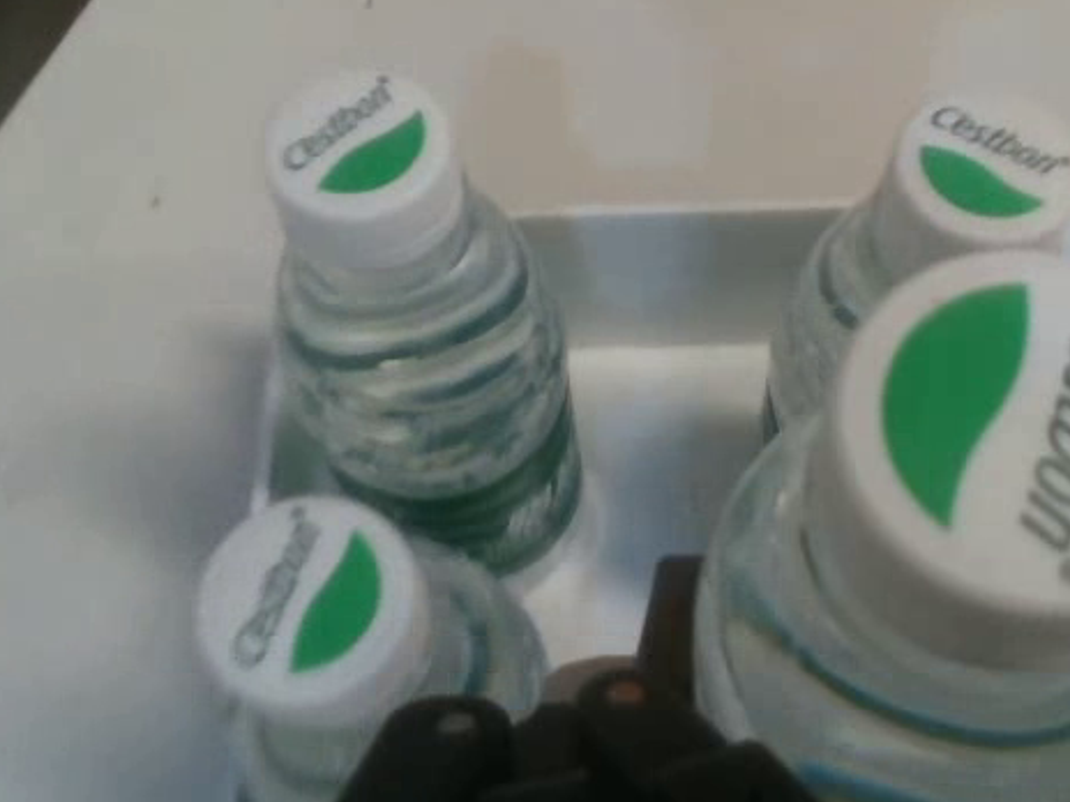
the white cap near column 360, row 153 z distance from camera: 23.1 centimetres
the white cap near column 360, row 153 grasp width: 3.0 centimetres
